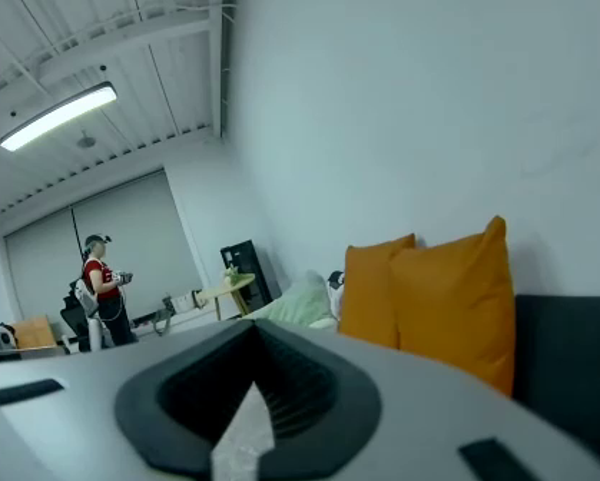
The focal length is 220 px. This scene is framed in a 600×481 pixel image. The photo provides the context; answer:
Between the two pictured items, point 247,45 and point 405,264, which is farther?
point 247,45

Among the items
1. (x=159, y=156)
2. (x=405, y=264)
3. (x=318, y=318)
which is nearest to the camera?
(x=405, y=264)

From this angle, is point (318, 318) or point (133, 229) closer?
point (318, 318)

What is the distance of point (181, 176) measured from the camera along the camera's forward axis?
2.313 m

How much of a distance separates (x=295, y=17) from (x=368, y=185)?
2.396 feet

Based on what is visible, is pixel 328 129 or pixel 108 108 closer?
pixel 328 129

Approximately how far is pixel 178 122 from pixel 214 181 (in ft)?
2.716

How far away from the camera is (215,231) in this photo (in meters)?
2.454

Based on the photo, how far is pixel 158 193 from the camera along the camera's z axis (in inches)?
92.74

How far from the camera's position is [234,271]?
1.895 m

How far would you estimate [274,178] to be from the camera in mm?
1611

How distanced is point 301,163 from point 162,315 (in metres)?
2.636

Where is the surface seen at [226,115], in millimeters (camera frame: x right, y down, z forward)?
(-791, -1422, 2097)

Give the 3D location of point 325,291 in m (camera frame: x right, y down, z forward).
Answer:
(0.130, 0.251, 1.080)

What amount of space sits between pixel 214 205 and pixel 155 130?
1146 mm

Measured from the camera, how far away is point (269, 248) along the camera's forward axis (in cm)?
259.1

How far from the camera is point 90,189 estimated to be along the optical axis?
74.58 inches

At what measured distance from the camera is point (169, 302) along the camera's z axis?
8.145ft

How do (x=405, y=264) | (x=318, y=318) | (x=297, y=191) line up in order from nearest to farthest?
(x=405, y=264)
(x=318, y=318)
(x=297, y=191)

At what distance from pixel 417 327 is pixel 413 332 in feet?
0.087

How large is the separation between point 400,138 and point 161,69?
1.894 meters

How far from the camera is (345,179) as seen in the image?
883 mm

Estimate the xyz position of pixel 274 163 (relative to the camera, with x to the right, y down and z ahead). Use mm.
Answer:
(-177, -557, 1500)
